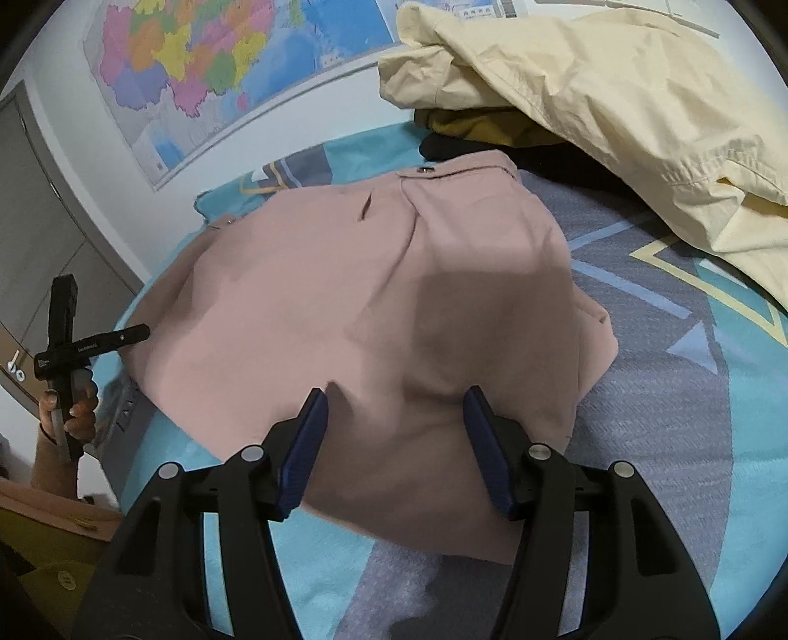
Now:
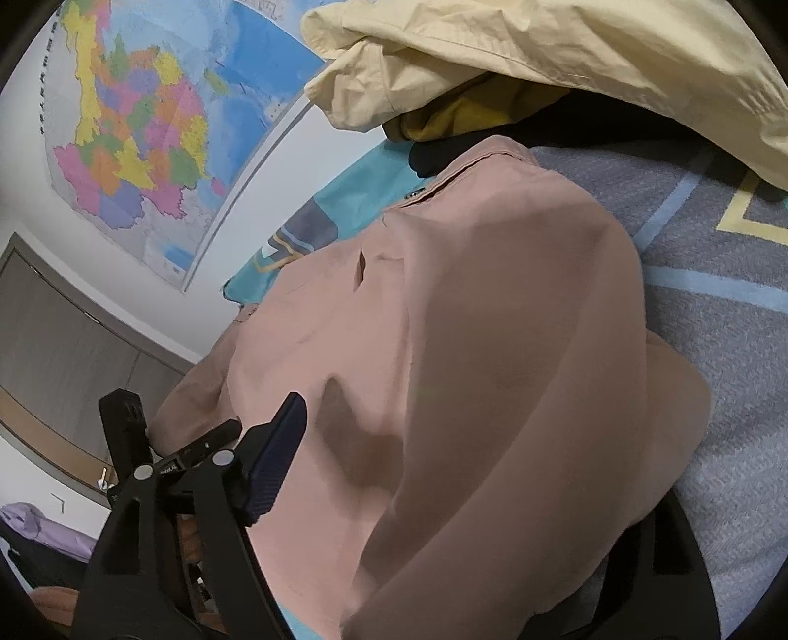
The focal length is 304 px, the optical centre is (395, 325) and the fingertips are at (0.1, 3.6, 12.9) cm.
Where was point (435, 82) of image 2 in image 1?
[474, 98]
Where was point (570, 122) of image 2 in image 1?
[552, 161]
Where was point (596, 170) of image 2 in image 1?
[560, 198]
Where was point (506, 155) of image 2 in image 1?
[505, 171]
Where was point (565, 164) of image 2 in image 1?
[540, 187]
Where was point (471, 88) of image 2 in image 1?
[495, 112]
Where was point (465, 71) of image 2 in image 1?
[499, 100]
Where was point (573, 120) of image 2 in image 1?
[555, 160]
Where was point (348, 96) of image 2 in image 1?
[407, 79]
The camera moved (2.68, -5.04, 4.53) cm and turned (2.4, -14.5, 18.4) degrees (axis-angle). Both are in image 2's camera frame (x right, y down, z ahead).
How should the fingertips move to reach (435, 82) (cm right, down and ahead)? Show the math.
In image 1: (474, 98)
Lens distortion: too large to triangulate
Depth by eye ≈ 14.1 cm
Right of the camera ≈ 2.5 cm
Down from the camera ≈ -14.8 cm
From the fingertips = (right, down, depth) − fingertips = (2.5, -14.8, 14.1) − (0.1, 3.6, 12.9) = (2.4, -18.4, 1.2) cm
Is that point where the fingertips would close? no
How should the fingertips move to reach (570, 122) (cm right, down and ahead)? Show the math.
In image 1: (552, 161)
Lens distortion: too large to triangulate
Depth by eye ≈ 13.7 cm
Right of the camera ≈ 11.1 cm
Down from the camera ≈ -12.9 cm
From the fingertips = (right, down, depth) − fingertips = (11.1, -12.9, 13.7) − (0.1, 3.6, 12.9) = (11.0, -16.5, 0.8) cm
Is that point where the fingertips would close? no
